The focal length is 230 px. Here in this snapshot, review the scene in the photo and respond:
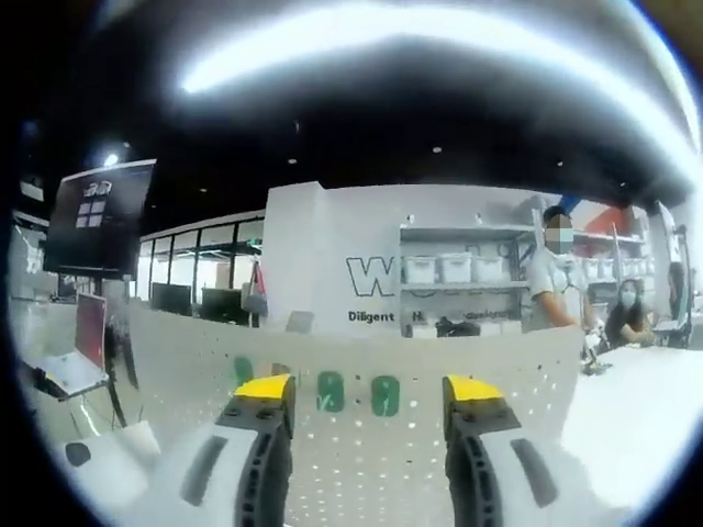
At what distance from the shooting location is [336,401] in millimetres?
194

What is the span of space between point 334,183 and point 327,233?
66.9cm

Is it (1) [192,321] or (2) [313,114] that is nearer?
(1) [192,321]

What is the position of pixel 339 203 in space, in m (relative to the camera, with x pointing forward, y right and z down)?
(2.870, -0.320, -0.846)

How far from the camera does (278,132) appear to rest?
6.192 feet

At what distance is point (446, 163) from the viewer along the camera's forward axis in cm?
234.7

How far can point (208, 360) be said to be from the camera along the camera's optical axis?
22.1 cm

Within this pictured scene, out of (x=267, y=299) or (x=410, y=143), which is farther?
(x=267, y=299)

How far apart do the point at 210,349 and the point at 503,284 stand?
2.22 metres

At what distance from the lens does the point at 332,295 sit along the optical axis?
2746 millimetres

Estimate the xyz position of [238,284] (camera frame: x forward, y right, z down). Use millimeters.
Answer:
(3580, -2169, 255)

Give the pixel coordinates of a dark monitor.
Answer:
(101, 214)

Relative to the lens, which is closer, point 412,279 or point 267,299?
point 412,279

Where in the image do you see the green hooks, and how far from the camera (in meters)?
[385, 396], 0.188 meters

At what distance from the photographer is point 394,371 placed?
190 mm

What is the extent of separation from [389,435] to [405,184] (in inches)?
114.58

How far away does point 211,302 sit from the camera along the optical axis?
305.1cm

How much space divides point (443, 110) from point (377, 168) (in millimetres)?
1107

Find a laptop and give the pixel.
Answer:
(77, 351)

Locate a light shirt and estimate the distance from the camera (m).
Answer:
(553, 280), 0.986 m

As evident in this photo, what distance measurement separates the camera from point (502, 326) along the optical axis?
213.8cm
